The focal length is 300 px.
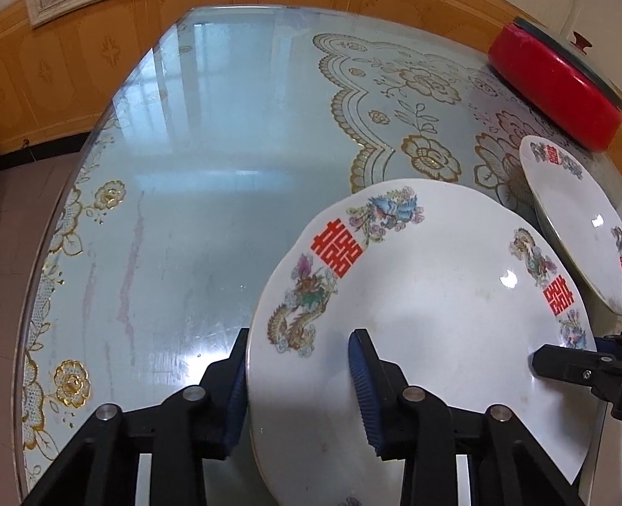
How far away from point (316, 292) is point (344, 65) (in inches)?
11.22

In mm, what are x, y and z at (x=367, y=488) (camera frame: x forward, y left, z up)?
(86, -22, -89)

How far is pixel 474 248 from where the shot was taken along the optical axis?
147 mm

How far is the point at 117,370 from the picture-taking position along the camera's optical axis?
110mm

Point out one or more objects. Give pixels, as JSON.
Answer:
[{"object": "red lidded pan", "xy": [558, 84]}]

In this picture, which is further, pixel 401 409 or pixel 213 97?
pixel 213 97

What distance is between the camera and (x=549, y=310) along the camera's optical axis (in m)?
0.132

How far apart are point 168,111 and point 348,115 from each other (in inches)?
5.90

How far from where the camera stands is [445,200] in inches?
5.79

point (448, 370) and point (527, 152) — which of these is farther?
point (527, 152)

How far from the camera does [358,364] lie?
101 mm

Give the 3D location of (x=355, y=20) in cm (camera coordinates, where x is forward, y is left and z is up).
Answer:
(41.3, -8.3, 41.8)

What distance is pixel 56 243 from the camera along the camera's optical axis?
13.4cm

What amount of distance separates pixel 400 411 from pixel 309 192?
0.135 meters

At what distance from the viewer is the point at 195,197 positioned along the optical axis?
16.5cm

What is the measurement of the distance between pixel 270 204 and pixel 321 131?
8.2 cm

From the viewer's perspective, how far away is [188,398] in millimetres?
71

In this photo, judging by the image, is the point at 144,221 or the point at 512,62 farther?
the point at 512,62
